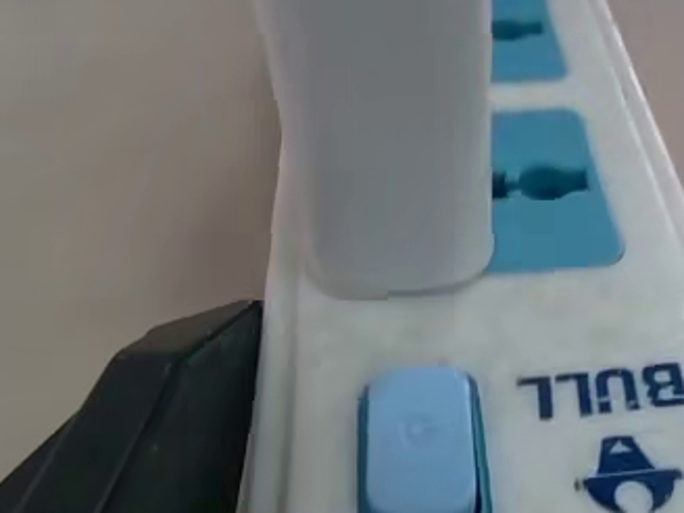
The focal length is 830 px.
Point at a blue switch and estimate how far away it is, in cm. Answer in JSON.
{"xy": [420, 438], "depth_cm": 8.4}
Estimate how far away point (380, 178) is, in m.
0.089
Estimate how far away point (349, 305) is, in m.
0.100
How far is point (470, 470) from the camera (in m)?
0.081
